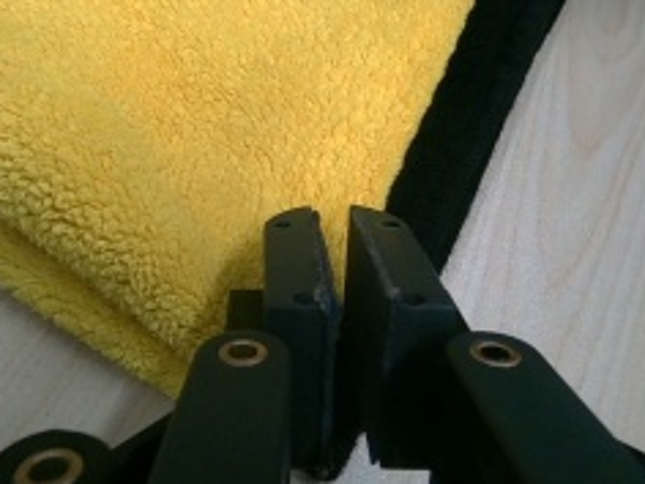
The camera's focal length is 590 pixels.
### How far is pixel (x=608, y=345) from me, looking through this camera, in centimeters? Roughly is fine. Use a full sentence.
Looking through the camera, pixel (x=608, y=345) is about 14 centimeters away.

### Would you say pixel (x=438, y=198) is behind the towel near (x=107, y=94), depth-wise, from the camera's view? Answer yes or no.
yes

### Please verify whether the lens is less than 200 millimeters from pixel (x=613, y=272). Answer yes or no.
yes

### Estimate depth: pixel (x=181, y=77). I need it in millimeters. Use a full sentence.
Measured from the camera, pixel (x=181, y=77) is 111 millimeters away.

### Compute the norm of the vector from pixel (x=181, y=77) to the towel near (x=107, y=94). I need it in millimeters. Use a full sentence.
As the crow flies, pixel (x=181, y=77) to the towel near (x=107, y=94) is 17 millimeters.

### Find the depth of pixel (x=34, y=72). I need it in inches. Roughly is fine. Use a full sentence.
Pixel (x=34, y=72) is at a depth of 4 inches.

